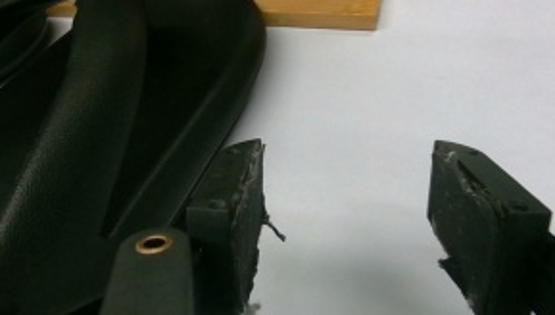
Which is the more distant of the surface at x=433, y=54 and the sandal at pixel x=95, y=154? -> the surface at x=433, y=54
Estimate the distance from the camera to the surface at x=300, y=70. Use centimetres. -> approximately 21.3 centimetres
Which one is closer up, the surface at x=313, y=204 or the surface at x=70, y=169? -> the surface at x=70, y=169
